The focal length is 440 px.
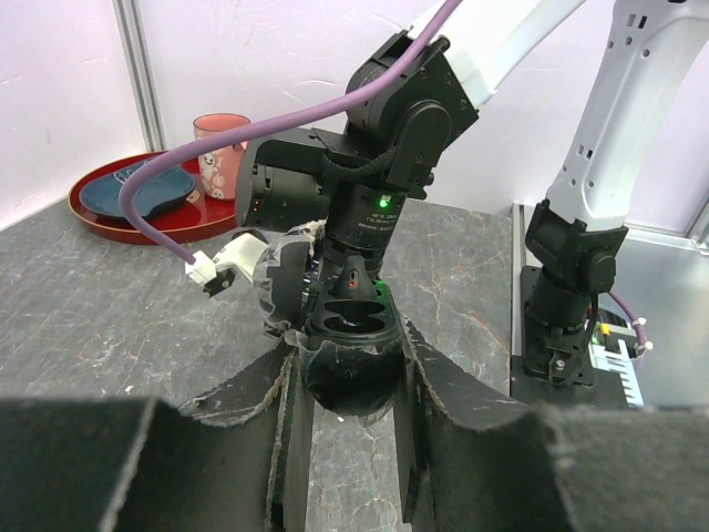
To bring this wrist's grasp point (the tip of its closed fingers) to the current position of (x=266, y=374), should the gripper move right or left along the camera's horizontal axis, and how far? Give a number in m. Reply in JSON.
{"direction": "left", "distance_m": 0.019}

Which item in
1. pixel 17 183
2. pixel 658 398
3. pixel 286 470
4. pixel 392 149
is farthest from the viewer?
pixel 17 183

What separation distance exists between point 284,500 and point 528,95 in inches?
28.74

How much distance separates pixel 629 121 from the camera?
35.3cm

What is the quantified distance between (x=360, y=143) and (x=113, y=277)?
0.408 metres

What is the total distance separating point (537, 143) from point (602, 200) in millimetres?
357

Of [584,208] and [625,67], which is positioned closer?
[625,67]

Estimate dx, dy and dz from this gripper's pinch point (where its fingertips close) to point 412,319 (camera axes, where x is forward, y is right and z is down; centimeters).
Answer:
(36.2, 6.3, 4.3)

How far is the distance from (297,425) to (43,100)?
0.806 m

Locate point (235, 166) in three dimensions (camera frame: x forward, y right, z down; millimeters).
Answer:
(672, -194, -156)

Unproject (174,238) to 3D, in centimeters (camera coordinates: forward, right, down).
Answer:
(59.9, -25.8, -4.0)

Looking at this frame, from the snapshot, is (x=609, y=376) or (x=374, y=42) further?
(x=374, y=42)

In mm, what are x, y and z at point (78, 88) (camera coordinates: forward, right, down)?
(719, -474, -300)

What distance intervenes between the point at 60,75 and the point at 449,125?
0.712m

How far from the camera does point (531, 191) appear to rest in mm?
764

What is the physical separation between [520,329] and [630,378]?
0.121 meters

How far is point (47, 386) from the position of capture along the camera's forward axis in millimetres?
404

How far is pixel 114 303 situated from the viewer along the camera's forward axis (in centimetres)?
50.3

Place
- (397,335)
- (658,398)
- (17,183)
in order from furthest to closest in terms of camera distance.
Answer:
(17,183) → (658,398) → (397,335)

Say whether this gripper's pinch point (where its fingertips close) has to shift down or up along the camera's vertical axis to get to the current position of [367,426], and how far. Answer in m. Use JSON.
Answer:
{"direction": "down", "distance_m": 0.125}

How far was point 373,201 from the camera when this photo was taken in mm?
298

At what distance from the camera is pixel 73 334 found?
460 mm

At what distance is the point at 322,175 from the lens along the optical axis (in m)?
0.281

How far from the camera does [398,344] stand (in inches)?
4.71

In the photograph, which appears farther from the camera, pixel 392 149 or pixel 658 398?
pixel 658 398

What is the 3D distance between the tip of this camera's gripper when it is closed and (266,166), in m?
0.154

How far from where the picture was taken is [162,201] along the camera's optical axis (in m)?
0.648
